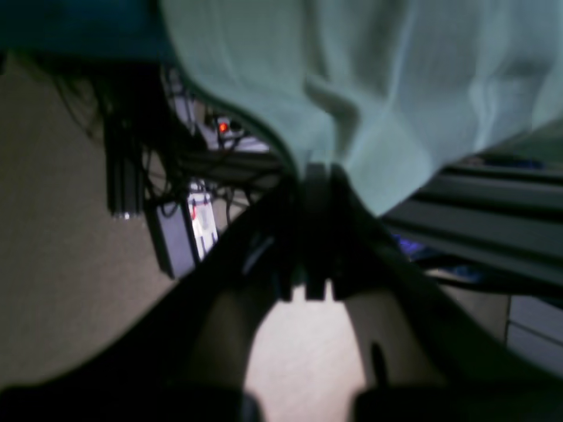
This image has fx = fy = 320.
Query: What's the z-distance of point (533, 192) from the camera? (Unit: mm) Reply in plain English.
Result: Point (533, 192) sits 185 millimetres from the camera.
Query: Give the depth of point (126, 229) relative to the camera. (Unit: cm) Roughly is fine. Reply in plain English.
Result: The depth of point (126, 229) is 81 centimetres.
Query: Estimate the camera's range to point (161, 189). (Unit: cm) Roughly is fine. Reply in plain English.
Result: Point (161, 189) appears at a camera distance of 81 centimetres.
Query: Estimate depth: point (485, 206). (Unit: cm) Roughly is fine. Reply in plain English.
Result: Point (485, 206) is at a depth of 21 centimetres.
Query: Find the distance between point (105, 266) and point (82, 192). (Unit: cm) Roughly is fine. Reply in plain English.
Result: Point (82, 192) lies at a distance from point (105, 266) of about 18 centimetres.
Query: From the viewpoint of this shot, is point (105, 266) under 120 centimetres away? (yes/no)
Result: Yes.
